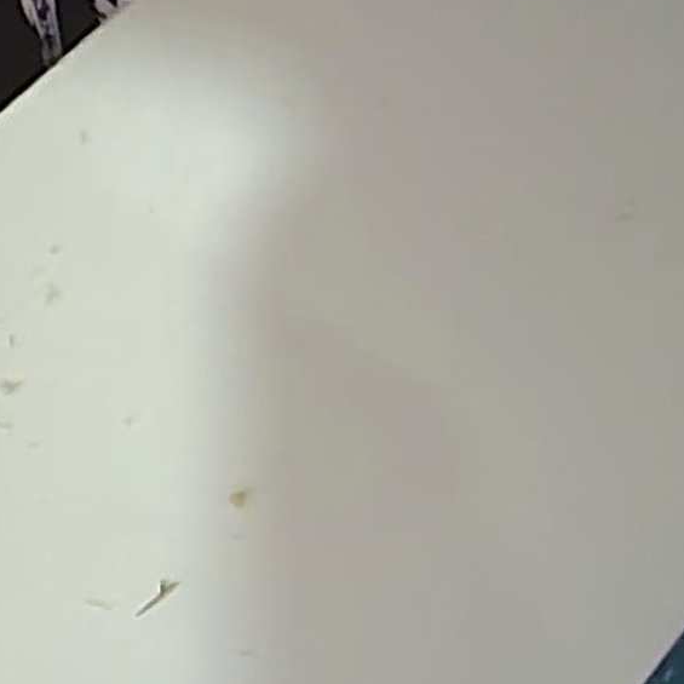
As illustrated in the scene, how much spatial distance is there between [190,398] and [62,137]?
0.059 metres

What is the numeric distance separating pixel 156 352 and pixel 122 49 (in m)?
0.064

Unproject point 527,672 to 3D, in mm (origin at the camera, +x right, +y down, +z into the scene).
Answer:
(30, 54, 138)

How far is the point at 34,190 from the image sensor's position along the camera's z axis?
17.4 centimetres

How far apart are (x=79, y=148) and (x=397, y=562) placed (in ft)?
0.322

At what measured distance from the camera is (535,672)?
13.8 cm

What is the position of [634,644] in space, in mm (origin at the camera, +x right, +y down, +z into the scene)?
(47, 49, 136)

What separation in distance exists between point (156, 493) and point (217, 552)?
14mm

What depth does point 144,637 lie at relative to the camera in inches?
5.61

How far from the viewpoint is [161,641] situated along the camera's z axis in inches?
5.60

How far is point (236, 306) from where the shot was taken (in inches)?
6.39

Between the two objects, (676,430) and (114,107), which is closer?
(676,430)

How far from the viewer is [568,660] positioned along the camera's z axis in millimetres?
138

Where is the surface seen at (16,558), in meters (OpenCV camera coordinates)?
(-0.053, 0.036, 0.148)

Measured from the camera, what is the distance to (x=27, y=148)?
0.178m

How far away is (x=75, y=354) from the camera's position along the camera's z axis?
162mm

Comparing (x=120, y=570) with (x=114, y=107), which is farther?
(x=114, y=107)

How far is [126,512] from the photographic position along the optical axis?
15.0 centimetres

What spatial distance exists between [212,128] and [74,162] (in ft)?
0.087
